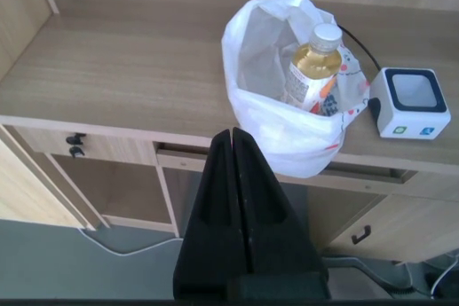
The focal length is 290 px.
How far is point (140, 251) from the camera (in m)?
1.113
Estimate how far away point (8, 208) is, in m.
0.984
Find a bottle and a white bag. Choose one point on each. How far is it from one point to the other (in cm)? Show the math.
Bottle: at (315, 63), depth ≈ 42.0 cm
White bag: at (297, 136), depth ≈ 43.8 cm
Difference across the image ≈ 10.6 cm
Depth difference = 43.8 - 42.0 = 1.8 cm
Total distance = √(difference across the image² + depth difference²) = √(10.6² + 1.8²) = 10.8 cm
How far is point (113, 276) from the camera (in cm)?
106.0
